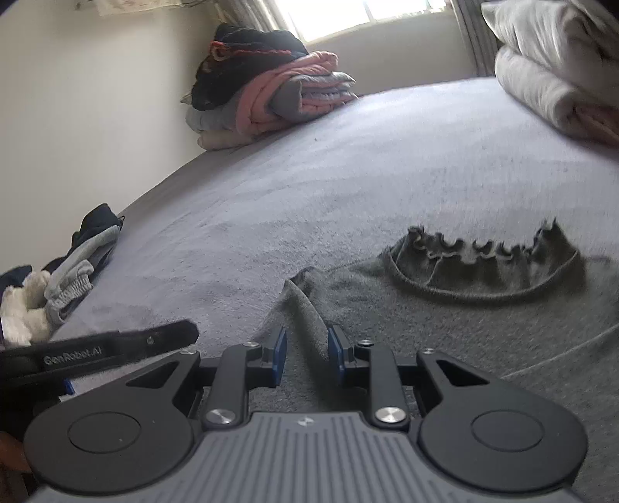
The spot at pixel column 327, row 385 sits 162 millimetres from the camera.
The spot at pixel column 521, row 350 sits 124 millimetres from the camera.
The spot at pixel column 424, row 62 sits 1636 millimetres from the camera.
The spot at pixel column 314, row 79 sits 978 millimetres from the camera.
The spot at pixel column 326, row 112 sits 1075 millimetres from the camera.
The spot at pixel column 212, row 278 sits 321 millimetres from the camera.
